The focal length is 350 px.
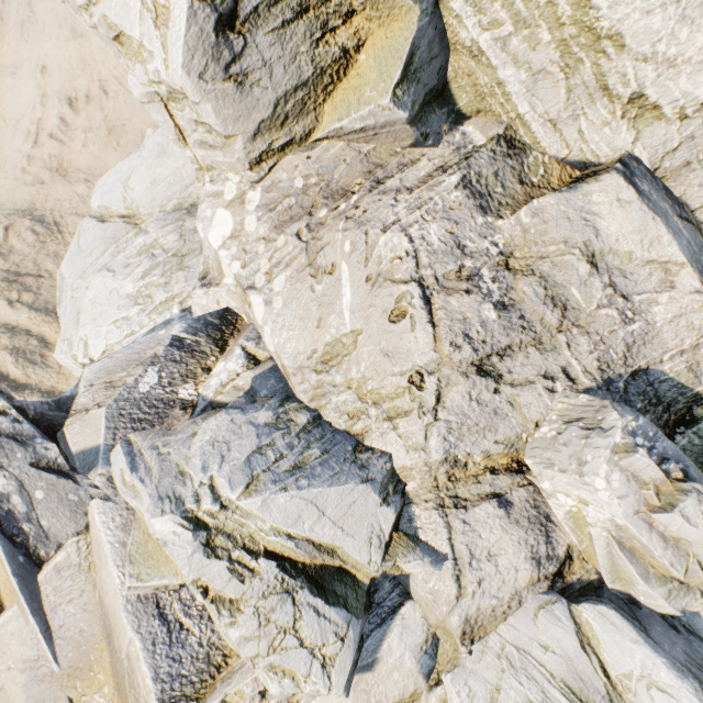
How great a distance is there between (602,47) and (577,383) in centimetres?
655

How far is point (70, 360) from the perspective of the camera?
14.0 m

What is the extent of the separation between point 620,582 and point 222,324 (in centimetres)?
1053

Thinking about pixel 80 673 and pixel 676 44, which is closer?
pixel 676 44

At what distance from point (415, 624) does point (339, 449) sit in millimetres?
4017

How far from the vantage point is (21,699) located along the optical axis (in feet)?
25.4

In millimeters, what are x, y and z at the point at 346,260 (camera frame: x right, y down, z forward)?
(-116, -2119, 8219)

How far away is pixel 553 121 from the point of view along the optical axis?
779 cm

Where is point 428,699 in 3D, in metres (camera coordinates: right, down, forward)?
(1.58, 7.10, 7.18)

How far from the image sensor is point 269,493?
22.2 feet

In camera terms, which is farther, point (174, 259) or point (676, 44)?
point (174, 259)

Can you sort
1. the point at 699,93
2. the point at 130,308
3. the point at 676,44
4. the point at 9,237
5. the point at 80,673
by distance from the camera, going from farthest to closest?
1. the point at 9,237
2. the point at 130,308
3. the point at 80,673
4. the point at 699,93
5. the point at 676,44

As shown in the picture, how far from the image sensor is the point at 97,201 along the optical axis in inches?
620

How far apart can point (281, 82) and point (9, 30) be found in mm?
47620

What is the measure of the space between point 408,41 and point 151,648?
1383cm

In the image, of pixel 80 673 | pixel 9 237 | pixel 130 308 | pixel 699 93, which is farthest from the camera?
pixel 9 237

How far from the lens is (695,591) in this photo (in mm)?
6727

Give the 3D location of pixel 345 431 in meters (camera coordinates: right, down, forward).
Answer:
(-0.14, 1.80, 7.95)

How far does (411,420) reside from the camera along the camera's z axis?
7.53m

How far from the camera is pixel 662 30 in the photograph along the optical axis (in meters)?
6.18

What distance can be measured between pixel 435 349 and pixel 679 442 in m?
5.79

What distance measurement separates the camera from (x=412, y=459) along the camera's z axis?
24.5ft
